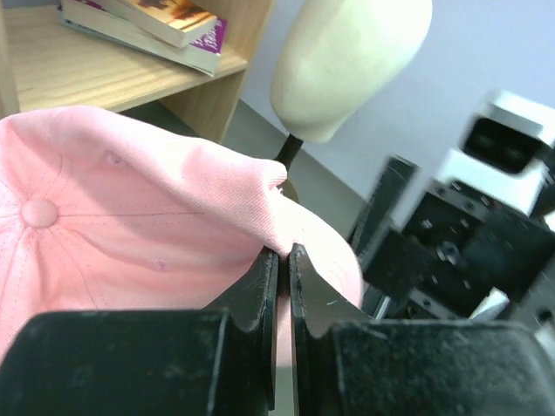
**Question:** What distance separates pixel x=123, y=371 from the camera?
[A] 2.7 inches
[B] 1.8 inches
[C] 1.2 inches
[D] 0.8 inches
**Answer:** C

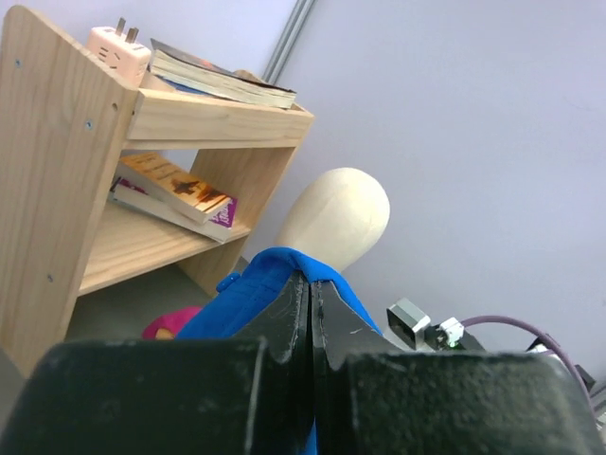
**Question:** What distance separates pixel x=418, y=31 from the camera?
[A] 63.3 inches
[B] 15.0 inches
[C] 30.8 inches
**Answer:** C

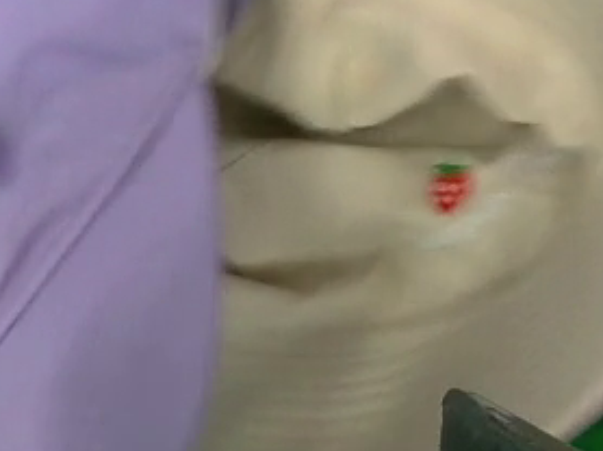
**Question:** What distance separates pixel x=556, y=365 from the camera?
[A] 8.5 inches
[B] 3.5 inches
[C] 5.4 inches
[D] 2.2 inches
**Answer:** A

